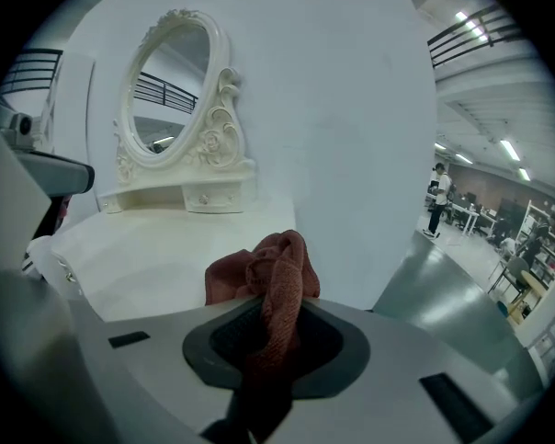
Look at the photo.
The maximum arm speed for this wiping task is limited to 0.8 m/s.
For this image, is the camera closer to the point at (369, 221) or not, when compared with the white wall @ (349, 127)?
Answer:
No
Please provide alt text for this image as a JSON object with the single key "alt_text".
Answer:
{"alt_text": "Wrist camera view of a gripper holding a reddish-brown cloth near a white vanity table"}
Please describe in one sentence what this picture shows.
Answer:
A gripper holds a reddish-brown cloth in front of an ornate white dressing table with an oval mirror, with a large workspace visible to the right.
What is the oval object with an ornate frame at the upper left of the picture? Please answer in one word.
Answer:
Mirror
am i right that the cloth @ (274, 289) is further from camera than the point at (298, 204)
Answer:
No
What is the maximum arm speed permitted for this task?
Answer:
0.8 m/s
